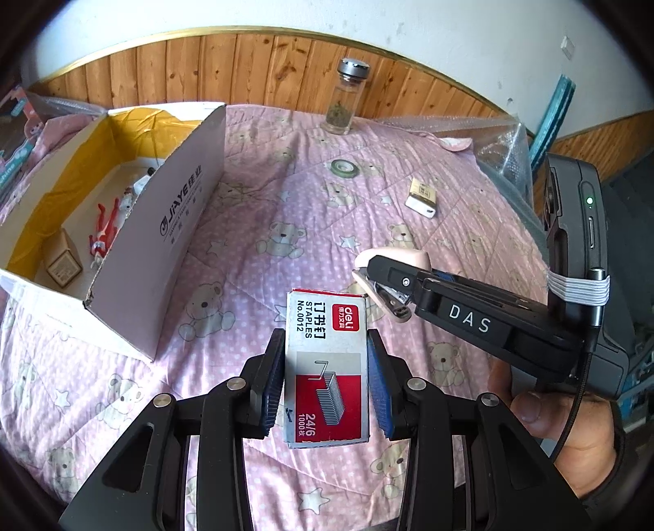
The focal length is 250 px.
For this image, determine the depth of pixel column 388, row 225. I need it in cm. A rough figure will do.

37 cm

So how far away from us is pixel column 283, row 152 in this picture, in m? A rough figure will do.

0.42 m

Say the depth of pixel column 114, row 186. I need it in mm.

293 mm

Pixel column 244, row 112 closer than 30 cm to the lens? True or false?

False

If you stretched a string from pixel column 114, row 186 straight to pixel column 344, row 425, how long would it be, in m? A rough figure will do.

0.46 m

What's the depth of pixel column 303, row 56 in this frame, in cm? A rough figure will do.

46 cm

